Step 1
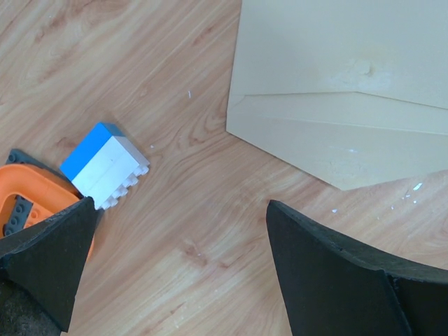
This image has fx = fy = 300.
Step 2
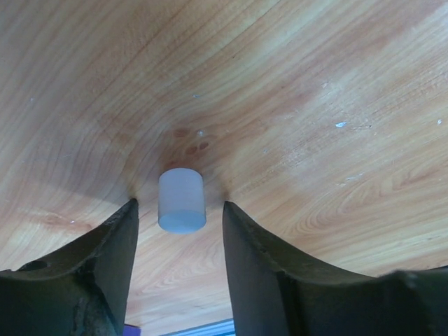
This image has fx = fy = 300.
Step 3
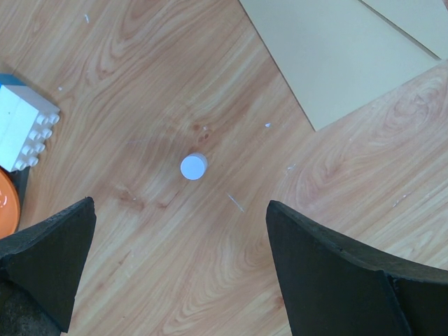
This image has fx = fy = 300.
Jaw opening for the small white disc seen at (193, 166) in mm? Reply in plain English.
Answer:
Side to side, the width of the small white disc seen at (193, 166) is about 22 mm.
